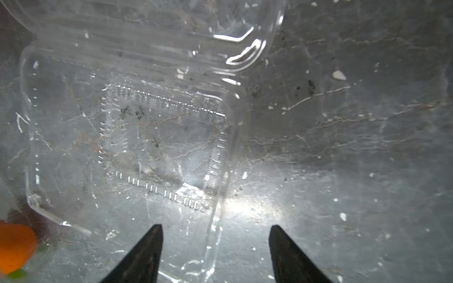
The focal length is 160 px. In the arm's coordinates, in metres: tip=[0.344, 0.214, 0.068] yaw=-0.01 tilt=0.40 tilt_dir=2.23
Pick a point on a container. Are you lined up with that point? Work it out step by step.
Container: pixel (136, 104)
Going straight down, the gripper lands at: (234, 189)
Error right in the image ≈ -0.102 m
Error up in the image ≈ 0.074 m
Image right, in the arm's axes = (cos(yaw), sin(yaw)) = (cos(-0.01), sin(-0.01)) = (1.000, -0.010)
Image up, in the arm's axes = (-sin(yaw), cos(yaw)) = (0.010, 1.000)
Move = error right × image right + error up × image up = -0.102 × (1.000, -0.010) + 0.074 × (0.010, 1.000) = (-0.101, 0.075) m
Goal = tip + move = (0.344, 0.214) + (-0.101, 0.075) = (0.243, 0.289) m
Distance to move = √((-0.101)² + 0.075²) = 0.126 m
Lined up (within 0.02 m)? 0.126 ≥ 0.02, so no
